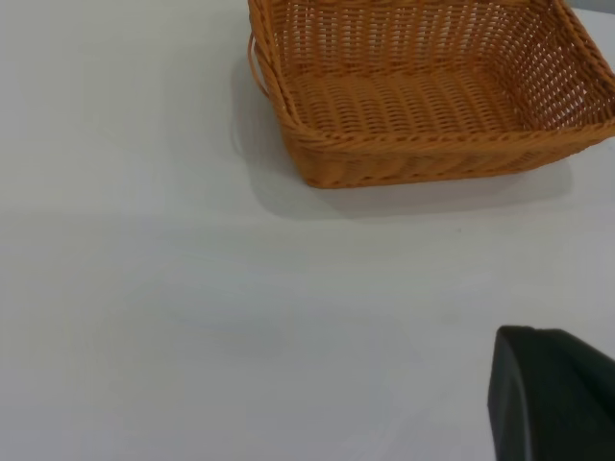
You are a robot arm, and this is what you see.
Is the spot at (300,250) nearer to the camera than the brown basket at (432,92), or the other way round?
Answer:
It looks like the spot at (300,250) is nearer.
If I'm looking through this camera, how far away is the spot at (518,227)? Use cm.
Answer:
About 48.7 centimeters.
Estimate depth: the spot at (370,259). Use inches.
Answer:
I'd estimate 17.7 inches.
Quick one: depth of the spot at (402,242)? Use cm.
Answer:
Maybe 46.3 centimeters.
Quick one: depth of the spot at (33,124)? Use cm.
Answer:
Maybe 46.6 centimeters.
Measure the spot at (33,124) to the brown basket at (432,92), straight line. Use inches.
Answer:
It comes to 13.6 inches.
